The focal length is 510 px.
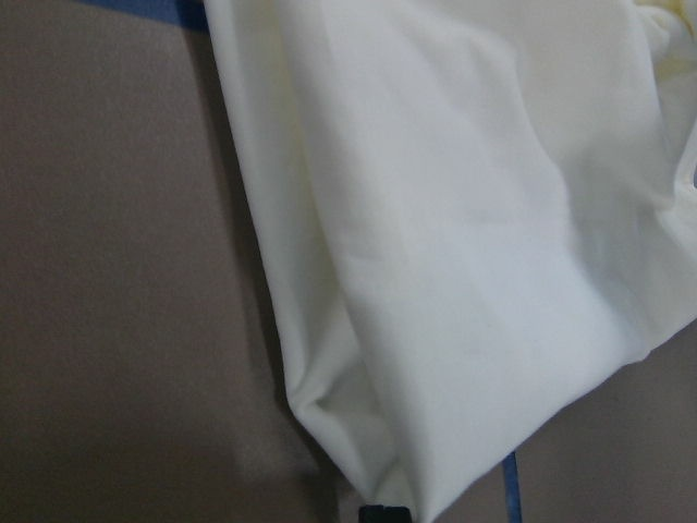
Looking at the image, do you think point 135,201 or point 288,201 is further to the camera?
point 288,201

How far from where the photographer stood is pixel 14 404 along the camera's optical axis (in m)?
0.11

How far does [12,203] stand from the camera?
4.58 inches

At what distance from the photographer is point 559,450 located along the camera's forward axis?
0.24 metres

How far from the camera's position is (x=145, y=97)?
13.9 centimetres

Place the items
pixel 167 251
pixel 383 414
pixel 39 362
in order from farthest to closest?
pixel 383 414, pixel 167 251, pixel 39 362

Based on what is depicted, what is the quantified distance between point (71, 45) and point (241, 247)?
2.69 inches

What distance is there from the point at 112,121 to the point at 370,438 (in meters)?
0.12

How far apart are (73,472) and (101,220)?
0.06m

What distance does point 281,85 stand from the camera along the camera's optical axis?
0.530 feet

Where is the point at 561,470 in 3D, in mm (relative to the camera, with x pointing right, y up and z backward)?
(100, -97, -239)

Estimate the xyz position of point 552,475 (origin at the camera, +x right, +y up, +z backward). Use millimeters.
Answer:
(94, -98, -234)

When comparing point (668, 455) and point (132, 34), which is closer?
point (132, 34)

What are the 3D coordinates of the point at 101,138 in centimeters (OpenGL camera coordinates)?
(-6.4, 3.2, -13.1)

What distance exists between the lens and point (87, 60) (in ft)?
0.43

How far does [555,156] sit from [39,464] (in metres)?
0.23

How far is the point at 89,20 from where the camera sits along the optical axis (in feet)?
0.44

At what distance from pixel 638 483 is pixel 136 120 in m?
0.31

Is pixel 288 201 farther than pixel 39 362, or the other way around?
pixel 288 201

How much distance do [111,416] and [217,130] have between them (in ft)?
0.28

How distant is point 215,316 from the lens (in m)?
0.14

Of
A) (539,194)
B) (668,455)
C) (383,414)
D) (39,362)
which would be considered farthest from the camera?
(668,455)

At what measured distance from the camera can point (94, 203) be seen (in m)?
0.13
